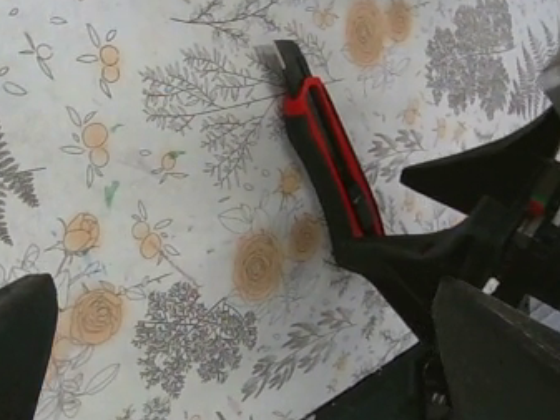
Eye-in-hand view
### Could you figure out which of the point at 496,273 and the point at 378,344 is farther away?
The point at 378,344

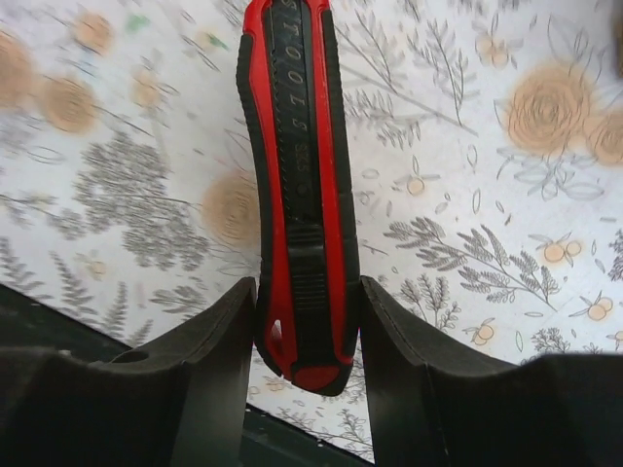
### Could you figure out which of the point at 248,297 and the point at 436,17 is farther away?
The point at 436,17

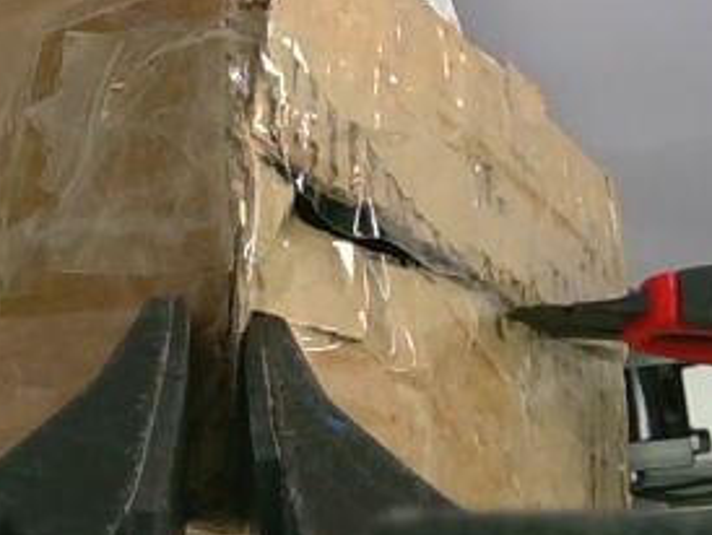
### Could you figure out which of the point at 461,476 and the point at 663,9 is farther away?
The point at 663,9

